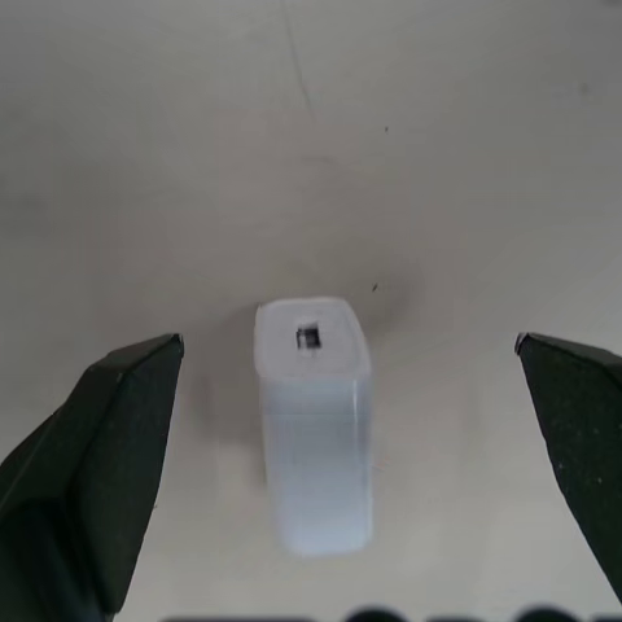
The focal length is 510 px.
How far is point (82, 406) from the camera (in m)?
0.069
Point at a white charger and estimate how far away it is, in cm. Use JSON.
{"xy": [311, 350], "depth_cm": 9.6}
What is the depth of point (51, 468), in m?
0.061
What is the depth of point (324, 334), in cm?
10.0
